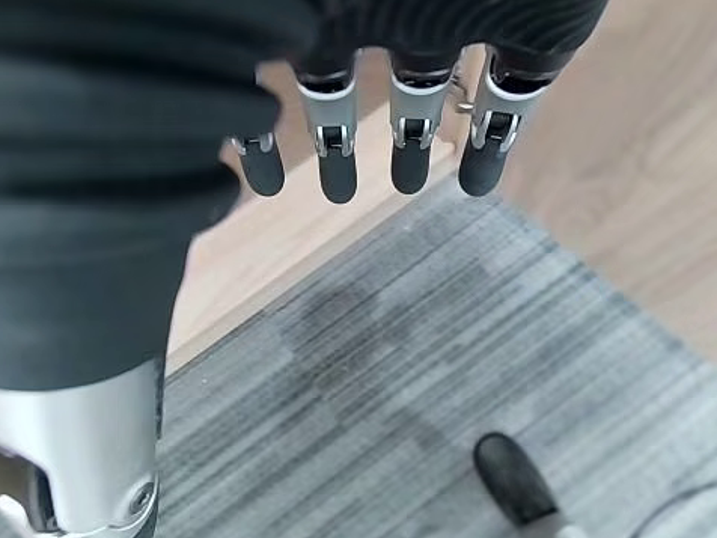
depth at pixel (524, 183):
60.2cm
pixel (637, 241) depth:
53.3cm
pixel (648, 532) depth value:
56.9cm
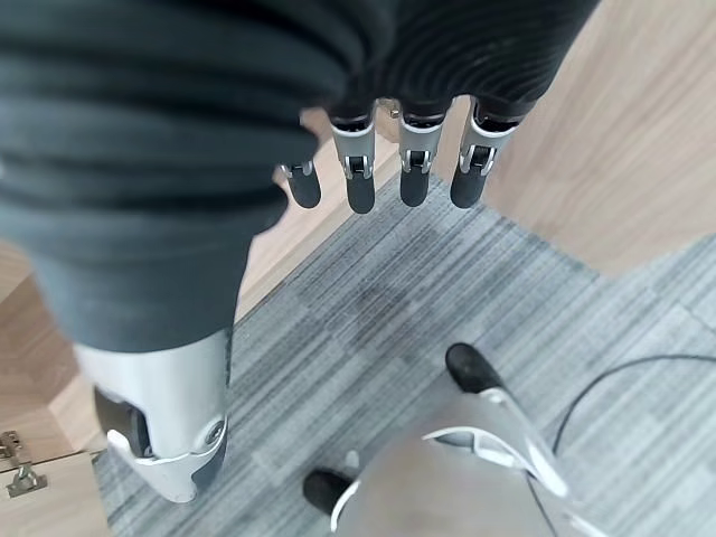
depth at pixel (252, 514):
63.3cm
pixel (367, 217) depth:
69.1cm
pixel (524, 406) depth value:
58.2cm
